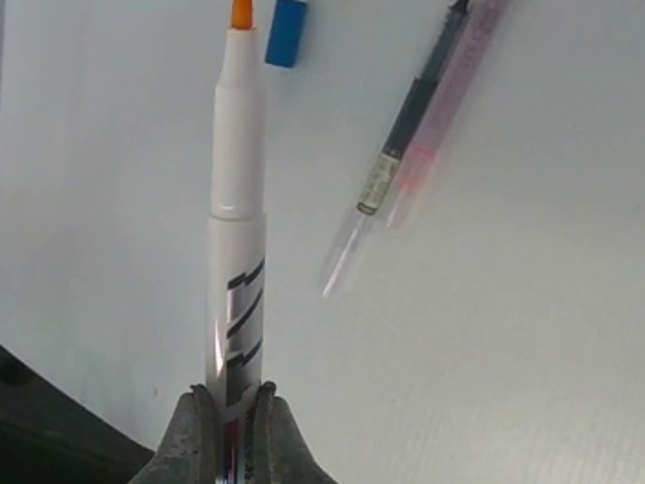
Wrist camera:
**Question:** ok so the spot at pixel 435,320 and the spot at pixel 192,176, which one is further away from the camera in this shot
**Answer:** the spot at pixel 192,176

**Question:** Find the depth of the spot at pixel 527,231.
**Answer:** approximately 13.1 inches

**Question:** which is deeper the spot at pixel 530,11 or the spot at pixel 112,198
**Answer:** the spot at pixel 112,198

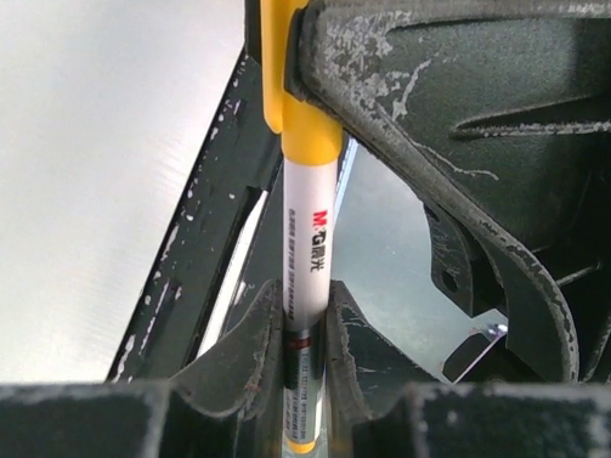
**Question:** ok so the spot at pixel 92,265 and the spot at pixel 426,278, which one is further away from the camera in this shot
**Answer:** the spot at pixel 426,278

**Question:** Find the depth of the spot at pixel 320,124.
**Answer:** approximately 3.5 inches

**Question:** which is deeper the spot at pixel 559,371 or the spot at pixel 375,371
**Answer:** the spot at pixel 559,371

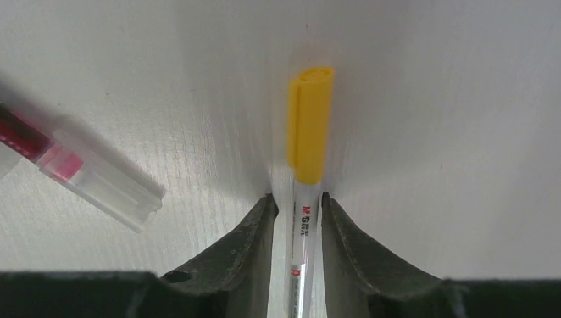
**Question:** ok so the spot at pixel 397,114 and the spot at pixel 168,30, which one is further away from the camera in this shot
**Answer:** the spot at pixel 397,114

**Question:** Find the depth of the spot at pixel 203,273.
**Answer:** approximately 2.9 inches

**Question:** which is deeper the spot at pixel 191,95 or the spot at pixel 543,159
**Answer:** the spot at pixel 543,159

